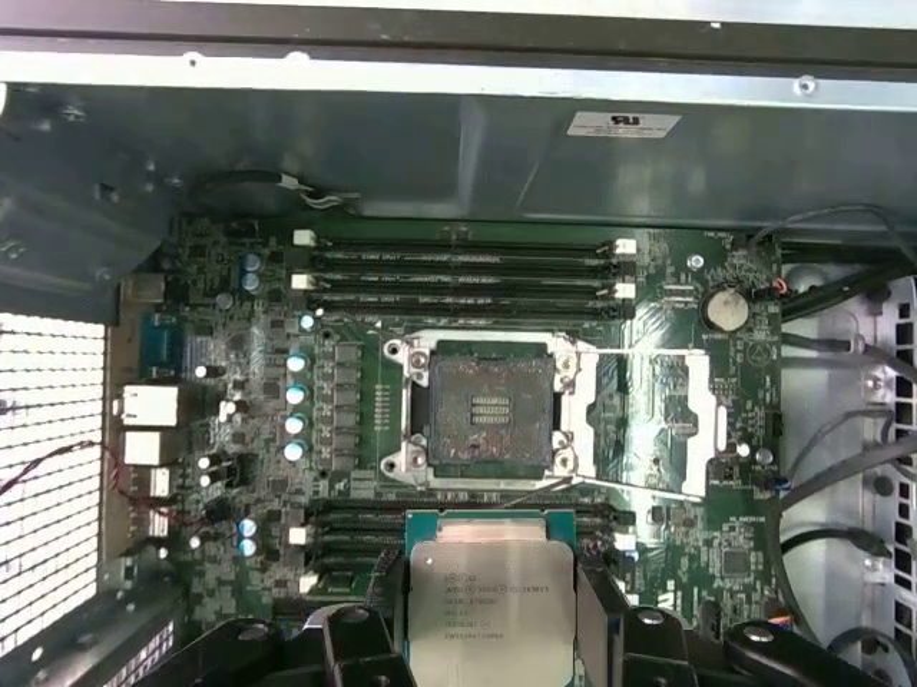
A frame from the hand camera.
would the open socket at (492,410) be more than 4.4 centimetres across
yep

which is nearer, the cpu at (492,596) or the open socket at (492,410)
the cpu

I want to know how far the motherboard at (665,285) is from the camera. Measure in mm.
278 millimetres

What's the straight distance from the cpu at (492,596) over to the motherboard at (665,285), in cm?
18.8 centimetres

